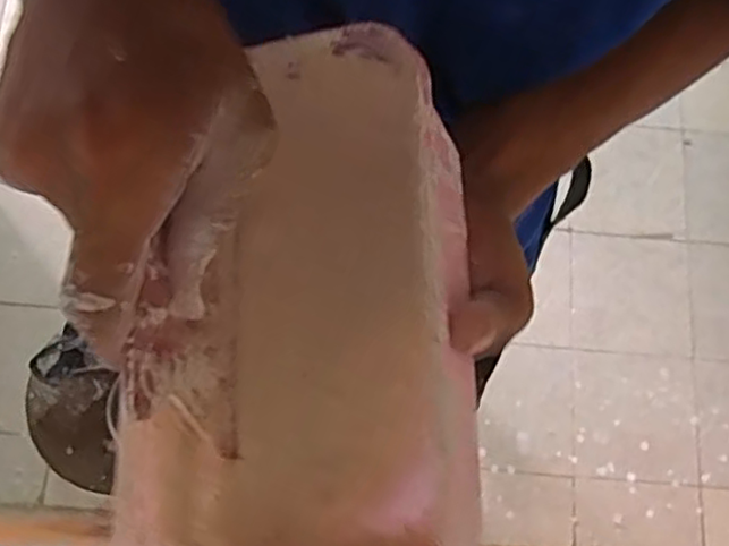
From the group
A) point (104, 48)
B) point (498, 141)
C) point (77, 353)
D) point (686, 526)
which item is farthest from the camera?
point (686, 526)

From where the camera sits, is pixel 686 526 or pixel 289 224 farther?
pixel 686 526

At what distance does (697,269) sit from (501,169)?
1.750 m

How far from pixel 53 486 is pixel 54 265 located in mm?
544

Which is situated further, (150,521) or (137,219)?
(150,521)

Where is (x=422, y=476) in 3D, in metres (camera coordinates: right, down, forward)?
(0.021, 0.073, 0.269)

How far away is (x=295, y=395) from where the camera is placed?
28.6 cm

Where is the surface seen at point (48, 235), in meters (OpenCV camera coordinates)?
(-0.733, -0.088, 1.675)

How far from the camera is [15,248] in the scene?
5.860 feet

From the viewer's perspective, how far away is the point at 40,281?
181.6cm

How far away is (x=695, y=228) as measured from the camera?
1958 millimetres

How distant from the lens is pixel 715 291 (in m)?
1.877

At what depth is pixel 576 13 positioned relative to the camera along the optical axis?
0.314 m

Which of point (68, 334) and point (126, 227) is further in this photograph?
point (68, 334)

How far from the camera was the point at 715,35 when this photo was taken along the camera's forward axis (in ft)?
1.215

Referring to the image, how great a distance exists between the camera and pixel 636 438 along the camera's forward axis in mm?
1798

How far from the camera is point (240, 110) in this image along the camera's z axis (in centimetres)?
22.0

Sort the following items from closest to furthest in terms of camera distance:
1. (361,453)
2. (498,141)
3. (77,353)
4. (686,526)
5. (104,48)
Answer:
(104,48), (361,453), (498,141), (77,353), (686,526)

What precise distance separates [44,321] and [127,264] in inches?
68.91

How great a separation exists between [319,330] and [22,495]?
1606 millimetres

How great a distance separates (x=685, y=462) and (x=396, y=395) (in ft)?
5.591

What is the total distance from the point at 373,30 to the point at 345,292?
10.1 cm

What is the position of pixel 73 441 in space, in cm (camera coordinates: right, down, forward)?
(-49.7, 28.7, 123.3)
